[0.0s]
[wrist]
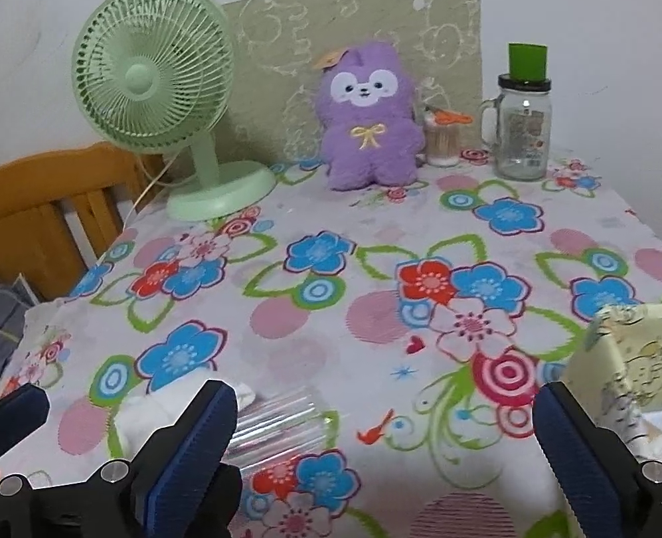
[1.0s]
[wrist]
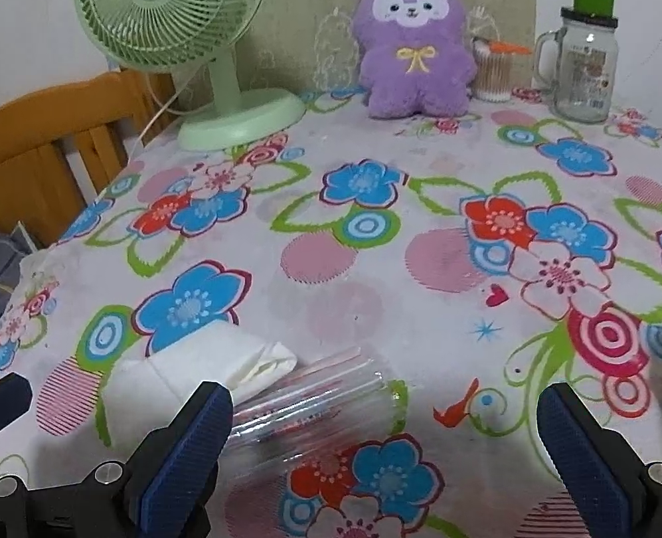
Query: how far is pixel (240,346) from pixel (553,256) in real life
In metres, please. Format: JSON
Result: {"estimate_m": 0.203}
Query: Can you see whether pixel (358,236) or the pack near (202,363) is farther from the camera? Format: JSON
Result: {"estimate": "pixel (358,236)"}
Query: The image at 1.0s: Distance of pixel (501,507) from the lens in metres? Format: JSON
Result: {"estimate_m": 0.139}
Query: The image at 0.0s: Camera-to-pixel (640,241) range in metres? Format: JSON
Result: {"estimate_m": 0.354}
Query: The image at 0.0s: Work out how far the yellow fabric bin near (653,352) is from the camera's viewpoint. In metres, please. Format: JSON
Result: {"estimate_m": 0.162}
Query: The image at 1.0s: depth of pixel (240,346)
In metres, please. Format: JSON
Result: {"estimate_m": 0.178}
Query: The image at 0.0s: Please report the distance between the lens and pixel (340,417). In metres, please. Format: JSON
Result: {"estimate_m": 0.255}
